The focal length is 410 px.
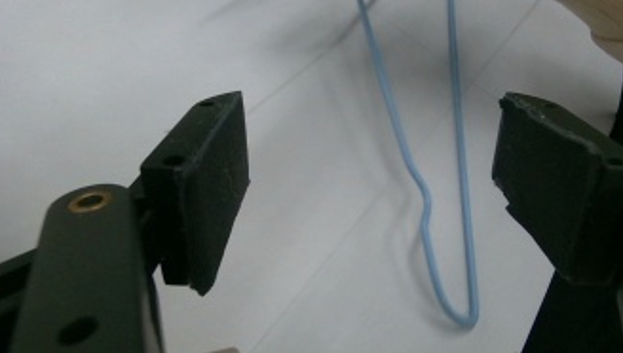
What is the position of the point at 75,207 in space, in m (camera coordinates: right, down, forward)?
(-0.041, 0.005, 0.076)

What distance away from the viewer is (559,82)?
0.32 meters

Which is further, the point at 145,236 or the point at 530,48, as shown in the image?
the point at 530,48

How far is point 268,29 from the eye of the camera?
28.7 cm

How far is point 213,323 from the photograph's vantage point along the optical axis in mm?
194

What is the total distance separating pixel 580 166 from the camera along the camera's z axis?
78 millimetres

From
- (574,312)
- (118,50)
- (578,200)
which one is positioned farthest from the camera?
(118,50)

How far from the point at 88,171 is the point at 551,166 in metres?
0.21

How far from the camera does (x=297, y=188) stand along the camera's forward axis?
0.766ft

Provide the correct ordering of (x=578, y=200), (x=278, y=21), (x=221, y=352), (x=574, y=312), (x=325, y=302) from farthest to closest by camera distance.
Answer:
(x=278, y=21) > (x=574, y=312) > (x=325, y=302) > (x=221, y=352) > (x=578, y=200)

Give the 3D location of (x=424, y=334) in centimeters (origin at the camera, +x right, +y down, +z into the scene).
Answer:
(5.7, 8.0, 20.7)

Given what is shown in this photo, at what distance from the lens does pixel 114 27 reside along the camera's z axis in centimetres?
26.3

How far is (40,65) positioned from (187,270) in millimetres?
218

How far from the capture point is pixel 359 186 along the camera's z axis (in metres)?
0.24

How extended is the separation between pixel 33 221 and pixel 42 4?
144mm

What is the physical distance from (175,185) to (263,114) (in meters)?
0.18

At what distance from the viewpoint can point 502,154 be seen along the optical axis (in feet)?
0.36

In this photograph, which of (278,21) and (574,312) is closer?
(574,312)

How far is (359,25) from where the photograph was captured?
305 millimetres

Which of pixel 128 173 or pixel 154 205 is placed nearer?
pixel 154 205

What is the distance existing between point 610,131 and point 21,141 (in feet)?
1.27

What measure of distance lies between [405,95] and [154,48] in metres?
0.17

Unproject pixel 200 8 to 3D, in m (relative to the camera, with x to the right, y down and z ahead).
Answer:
(-0.076, -0.115, 0.284)
